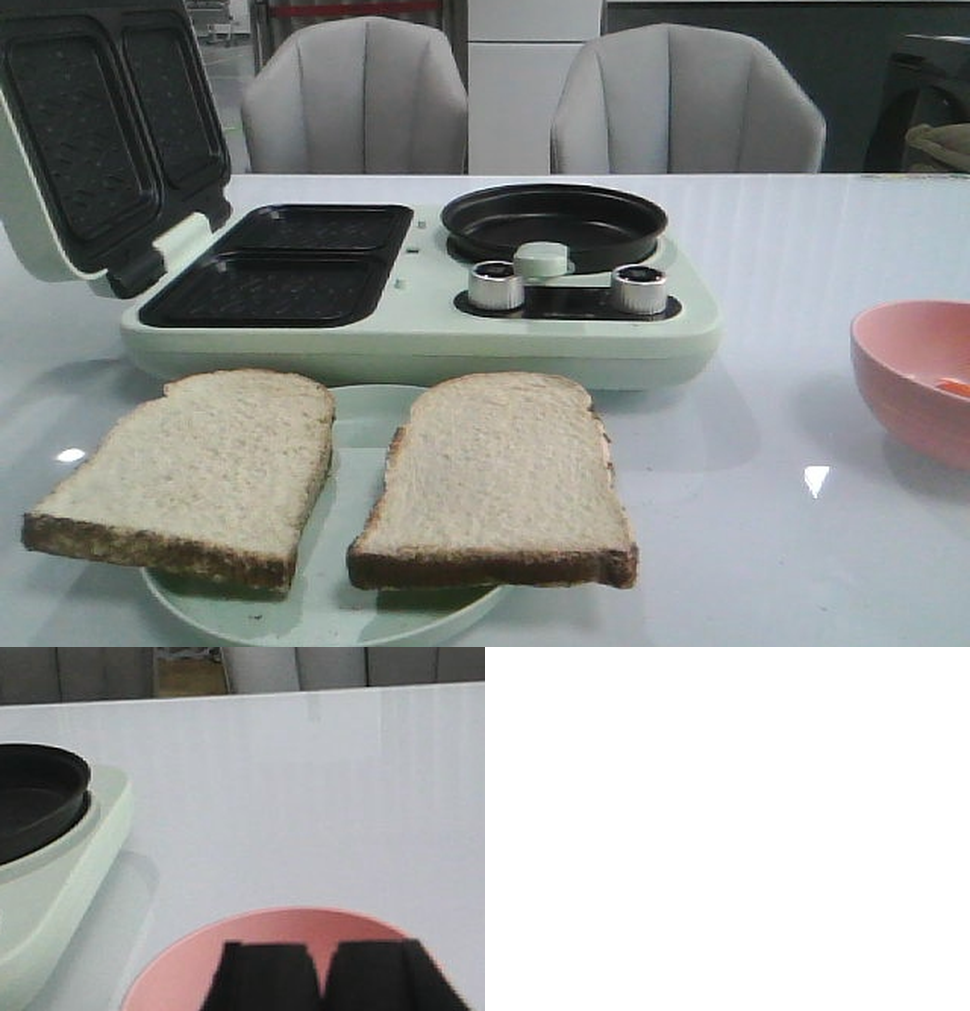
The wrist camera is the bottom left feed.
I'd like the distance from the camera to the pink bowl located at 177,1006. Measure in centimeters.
35.8

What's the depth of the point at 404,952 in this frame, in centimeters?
10.7

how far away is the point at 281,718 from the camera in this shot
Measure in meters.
0.840

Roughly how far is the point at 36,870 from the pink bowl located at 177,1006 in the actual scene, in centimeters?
13.8

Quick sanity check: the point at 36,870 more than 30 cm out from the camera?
Yep.

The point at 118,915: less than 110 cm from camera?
Yep.

